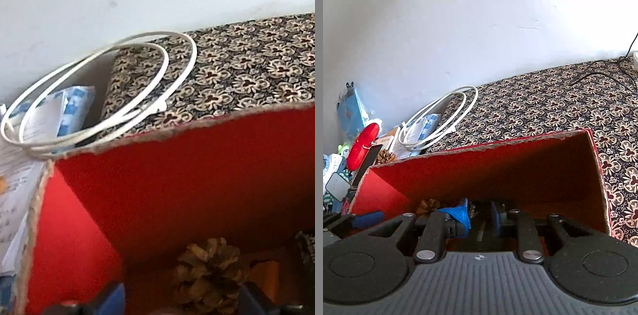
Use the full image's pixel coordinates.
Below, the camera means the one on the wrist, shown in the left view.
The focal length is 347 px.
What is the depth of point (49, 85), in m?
0.528
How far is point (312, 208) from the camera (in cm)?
21.0
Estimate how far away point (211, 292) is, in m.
0.206
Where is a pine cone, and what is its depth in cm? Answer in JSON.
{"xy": [207, 274], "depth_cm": 20.9}
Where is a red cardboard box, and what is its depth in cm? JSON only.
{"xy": [221, 175], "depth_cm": 18.1}
